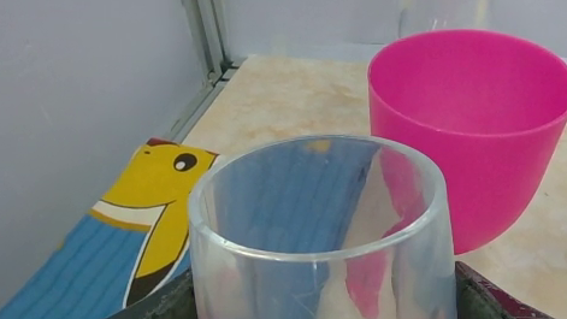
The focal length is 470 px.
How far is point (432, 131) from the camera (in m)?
0.167
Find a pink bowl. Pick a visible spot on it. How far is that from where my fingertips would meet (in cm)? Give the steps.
Where the fingertips would meet: pixel (332, 273), depth ≈ 14.9 cm
Pink bowl: pixel (483, 100), depth ≈ 22.6 cm
Forward = object depth - fingertip depth = 22.6 - 14.9 = 7.7 cm
Right of the fingertips ≈ 7.3 cm
Down from the fingertips ≈ -7.3 cm
Total distance = √(forward² + right² + down²) = √(7.7² + 7.3² + (-7.3)²) = 12.9 cm
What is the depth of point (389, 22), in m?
0.533
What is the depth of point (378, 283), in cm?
9.2
